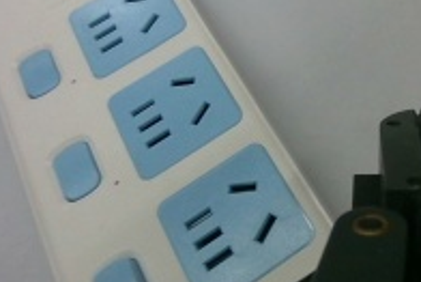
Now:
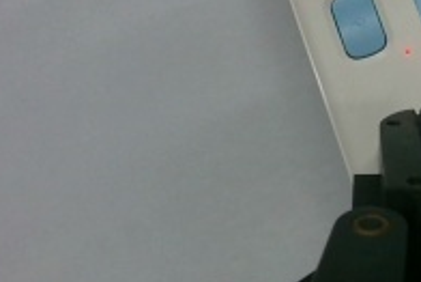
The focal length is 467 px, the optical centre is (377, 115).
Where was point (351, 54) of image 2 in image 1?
[69, 198]
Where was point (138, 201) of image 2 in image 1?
out of view
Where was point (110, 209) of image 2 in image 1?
out of view
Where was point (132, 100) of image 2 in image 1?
out of view
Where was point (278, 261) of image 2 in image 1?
out of view
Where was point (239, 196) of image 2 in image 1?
out of view
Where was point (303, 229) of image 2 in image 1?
out of view
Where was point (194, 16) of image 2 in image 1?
out of view
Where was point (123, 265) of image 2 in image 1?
out of view
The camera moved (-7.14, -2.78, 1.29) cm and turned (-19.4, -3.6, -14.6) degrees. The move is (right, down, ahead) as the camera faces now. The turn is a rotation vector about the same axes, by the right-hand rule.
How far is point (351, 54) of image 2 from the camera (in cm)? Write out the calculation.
Match in image 1: (69, 198)
Lens distortion: too large to triangulate
Depth ~ 12.3 cm
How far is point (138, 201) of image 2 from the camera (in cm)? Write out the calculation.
Match in image 1: out of view, so can't triangulate
Depth ~ 15.2 cm
